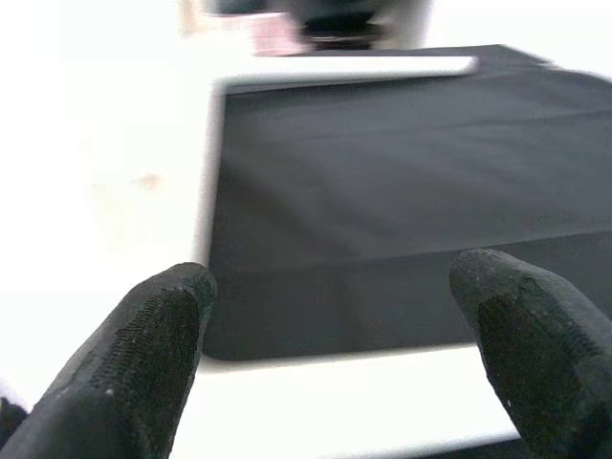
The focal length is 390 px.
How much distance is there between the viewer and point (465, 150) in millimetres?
418

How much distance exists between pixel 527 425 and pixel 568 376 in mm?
15

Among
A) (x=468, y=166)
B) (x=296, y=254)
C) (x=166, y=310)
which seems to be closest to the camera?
(x=166, y=310)

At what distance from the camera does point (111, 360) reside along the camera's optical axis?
6.1 cm

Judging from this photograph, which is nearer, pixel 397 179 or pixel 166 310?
pixel 166 310

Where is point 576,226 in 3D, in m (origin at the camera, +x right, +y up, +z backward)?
(0.209, 0.002, -0.304)

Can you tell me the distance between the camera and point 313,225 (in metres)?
0.30

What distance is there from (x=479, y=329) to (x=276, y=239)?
0.667ft

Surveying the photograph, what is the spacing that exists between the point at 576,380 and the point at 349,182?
30.2cm

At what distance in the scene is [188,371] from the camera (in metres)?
0.08

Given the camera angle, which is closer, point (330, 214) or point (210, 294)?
point (210, 294)

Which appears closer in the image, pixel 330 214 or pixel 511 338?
pixel 511 338

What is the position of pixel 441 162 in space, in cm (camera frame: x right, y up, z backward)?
(13.4, 6.8, -39.5)

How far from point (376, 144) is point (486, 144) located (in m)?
0.12

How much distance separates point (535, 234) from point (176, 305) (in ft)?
0.96

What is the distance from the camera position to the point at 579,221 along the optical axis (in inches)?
12.22

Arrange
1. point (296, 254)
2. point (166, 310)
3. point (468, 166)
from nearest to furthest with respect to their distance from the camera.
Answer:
point (166, 310)
point (296, 254)
point (468, 166)

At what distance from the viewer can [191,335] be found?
0.270 ft

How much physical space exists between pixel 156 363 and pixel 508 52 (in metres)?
0.90

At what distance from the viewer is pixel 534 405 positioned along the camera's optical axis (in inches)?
2.75

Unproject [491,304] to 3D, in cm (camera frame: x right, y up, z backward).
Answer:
(3.8, -1.6, -8.0)

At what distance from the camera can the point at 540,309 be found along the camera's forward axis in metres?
0.07

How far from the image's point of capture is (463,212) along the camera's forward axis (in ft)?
1.04
